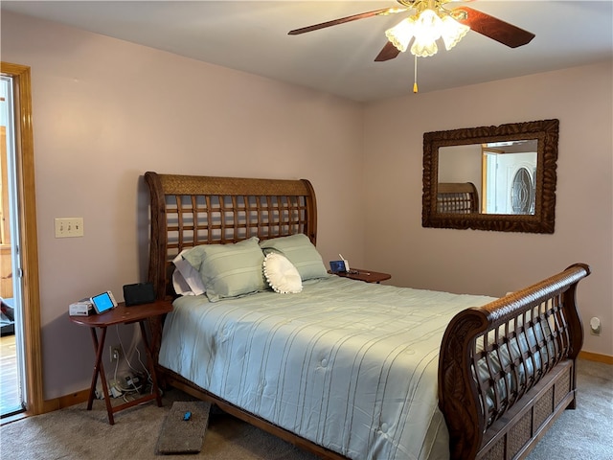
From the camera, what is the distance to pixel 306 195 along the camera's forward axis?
13.5 ft

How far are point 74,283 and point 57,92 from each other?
46.4 inches

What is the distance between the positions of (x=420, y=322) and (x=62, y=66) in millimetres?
2590

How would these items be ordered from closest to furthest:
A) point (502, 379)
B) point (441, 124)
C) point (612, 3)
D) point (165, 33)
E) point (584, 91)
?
point (502, 379) → point (612, 3) → point (165, 33) → point (584, 91) → point (441, 124)

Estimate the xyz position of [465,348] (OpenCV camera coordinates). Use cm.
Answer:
(58, 43, 167)

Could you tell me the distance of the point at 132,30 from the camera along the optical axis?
283cm

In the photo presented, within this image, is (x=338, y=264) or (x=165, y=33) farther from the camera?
(x=338, y=264)

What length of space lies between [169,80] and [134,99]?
1.01 feet

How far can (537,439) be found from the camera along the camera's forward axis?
90.5 inches

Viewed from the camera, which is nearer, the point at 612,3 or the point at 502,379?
the point at 502,379

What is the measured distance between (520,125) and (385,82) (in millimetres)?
1209

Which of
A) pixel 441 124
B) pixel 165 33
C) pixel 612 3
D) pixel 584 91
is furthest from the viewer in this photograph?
pixel 441 124

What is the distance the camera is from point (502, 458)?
6.48 feet

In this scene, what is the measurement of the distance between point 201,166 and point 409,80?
1964 mm

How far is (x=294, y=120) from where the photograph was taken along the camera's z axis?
165 inches

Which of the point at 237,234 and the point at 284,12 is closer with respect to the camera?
the point at 284,12

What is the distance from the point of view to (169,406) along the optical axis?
2.86 m

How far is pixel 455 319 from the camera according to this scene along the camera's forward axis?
1692 mm

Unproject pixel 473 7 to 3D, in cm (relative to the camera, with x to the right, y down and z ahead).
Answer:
(90, -120, 245)

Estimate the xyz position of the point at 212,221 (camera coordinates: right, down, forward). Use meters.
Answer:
(-0.72, -0.06, 3.49)

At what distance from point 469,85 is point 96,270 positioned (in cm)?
348

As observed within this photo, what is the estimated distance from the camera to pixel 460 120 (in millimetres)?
4254

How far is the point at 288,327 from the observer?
7.61ft
